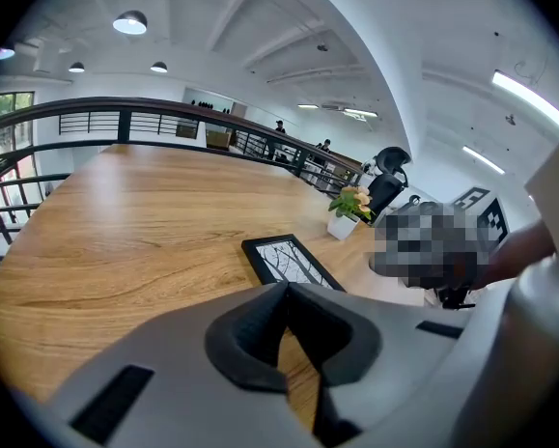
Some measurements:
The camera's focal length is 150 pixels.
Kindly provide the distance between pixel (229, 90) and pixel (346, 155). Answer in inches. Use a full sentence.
The straight-line distance between pixel (229, 90) and pixel (346, 155) is 194.7 inches.
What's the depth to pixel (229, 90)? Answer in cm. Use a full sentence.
Along the camera's viewing axis, pixel (229, 90) is 387.2 centimeters out.
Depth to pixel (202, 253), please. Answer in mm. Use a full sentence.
Along the camera's viewing axis, pixel (202, 253) is 197 millimeters out.
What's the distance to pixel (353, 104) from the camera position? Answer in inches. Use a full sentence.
The distance between the lens and pixel (353, 104) is 143.5 inches.
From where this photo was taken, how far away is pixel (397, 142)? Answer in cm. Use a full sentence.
From the viewpoint of this photo, pixel (397, 142) is 346.1 centimeters away.
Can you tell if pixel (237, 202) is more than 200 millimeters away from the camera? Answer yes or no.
yes
